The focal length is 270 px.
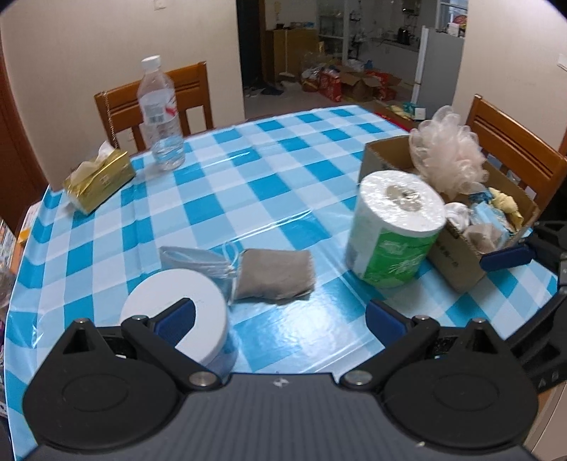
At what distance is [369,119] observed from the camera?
63.6 cm

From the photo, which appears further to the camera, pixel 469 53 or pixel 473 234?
pixel 469 53

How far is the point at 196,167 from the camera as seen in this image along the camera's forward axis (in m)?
0.471

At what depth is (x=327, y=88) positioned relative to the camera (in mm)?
2911

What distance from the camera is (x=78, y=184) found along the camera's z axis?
14.50 inches

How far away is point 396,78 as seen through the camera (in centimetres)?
301.2

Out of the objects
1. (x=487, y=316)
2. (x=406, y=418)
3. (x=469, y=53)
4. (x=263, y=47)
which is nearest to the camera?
(x=406, y=418)

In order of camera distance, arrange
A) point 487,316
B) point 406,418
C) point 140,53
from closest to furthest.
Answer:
point 406,418 → point 487,316 → point 140,53

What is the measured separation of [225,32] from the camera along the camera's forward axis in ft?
4.931

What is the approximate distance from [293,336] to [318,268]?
0.301 feet

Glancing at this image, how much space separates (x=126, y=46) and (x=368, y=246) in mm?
1994

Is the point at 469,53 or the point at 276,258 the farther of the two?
the point at 469,53

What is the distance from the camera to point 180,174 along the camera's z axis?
1.501ft

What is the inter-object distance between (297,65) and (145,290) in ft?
12.920

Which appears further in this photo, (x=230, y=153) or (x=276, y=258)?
(x=230, y=153)

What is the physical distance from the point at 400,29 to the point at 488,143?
4410 millimetres

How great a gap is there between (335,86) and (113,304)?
323.6cm

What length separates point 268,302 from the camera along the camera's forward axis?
0.285 meters

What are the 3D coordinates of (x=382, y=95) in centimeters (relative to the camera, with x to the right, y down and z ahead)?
(134.3, -187.8, 293.8)

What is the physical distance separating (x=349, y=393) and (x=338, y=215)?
340mm

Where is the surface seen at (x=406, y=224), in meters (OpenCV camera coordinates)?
(0.116, -0.013, 0.225)

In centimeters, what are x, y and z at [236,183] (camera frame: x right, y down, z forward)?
(-7.5, -9.3, 43.4)

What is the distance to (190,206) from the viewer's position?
1.297 feet
